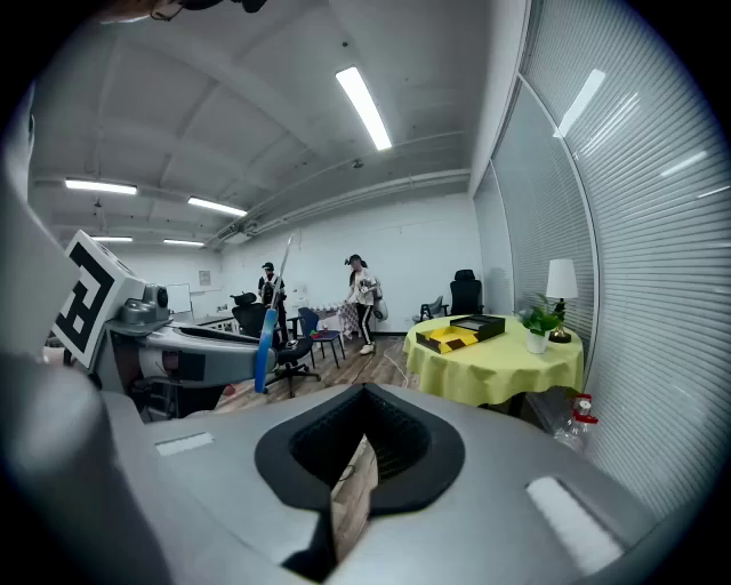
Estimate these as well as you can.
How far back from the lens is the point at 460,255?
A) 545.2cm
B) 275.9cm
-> B) 275.9cm
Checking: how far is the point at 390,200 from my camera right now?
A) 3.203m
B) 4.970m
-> A) 3.203m
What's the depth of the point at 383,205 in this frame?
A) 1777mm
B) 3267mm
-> B) 3267mm
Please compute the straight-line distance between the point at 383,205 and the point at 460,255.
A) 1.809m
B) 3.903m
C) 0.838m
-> A) 1.809m
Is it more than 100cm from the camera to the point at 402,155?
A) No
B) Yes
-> B) Yes
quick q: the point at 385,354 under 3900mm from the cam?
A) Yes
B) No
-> A) Yes
